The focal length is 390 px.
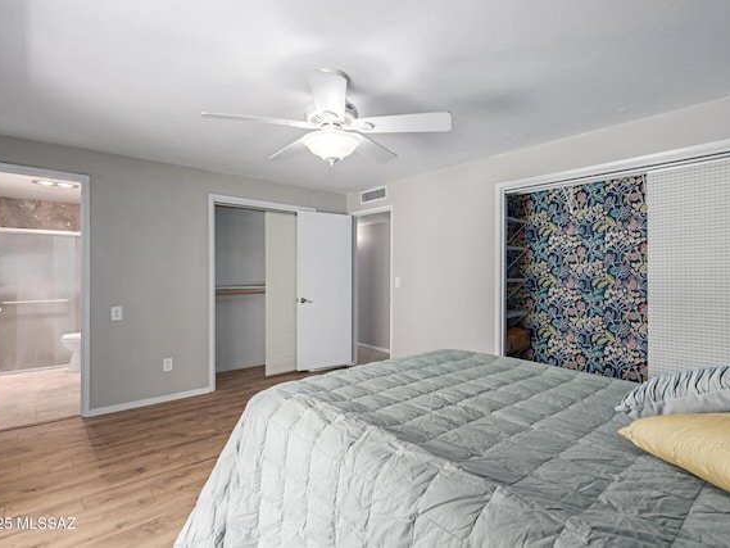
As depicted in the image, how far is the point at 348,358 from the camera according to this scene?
5184 millimetres

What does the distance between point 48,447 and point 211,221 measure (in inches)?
91.3

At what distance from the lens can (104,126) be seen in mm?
2918

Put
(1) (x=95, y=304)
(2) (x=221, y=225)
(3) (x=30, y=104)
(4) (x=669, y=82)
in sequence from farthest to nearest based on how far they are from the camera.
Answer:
(2) (x=221, y=225) → (1) (x=95, y=304) → (3) (x=30, y=104) → (4) (x=669, y=82)

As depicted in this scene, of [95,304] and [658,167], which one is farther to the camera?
[95,304]

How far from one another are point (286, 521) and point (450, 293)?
2843 millimetres

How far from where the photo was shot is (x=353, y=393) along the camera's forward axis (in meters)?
1.76

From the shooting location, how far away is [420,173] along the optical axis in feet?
13.8

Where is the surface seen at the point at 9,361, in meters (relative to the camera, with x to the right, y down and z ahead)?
(-4.42, 1.09, 4.99)

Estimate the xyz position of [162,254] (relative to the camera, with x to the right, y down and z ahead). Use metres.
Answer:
(-1.99, -0.19, 3.89)

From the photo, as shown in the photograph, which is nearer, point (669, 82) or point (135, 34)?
point (135, 34)

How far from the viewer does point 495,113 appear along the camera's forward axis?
2.58m

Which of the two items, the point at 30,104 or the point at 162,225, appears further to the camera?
the point at 162,225

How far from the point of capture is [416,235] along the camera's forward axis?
429 centimetres

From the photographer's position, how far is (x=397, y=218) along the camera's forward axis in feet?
14.8

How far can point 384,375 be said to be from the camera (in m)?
2.07

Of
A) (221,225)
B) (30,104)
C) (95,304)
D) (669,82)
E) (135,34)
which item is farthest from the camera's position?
(221,225)

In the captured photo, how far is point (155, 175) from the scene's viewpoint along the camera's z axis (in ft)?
12.6

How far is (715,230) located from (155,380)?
469cm

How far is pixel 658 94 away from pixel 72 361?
6447 mm

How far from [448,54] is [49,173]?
11.1 ft

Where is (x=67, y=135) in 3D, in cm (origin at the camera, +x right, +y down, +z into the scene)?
(-234, -109, 314)

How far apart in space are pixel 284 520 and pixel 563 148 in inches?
123
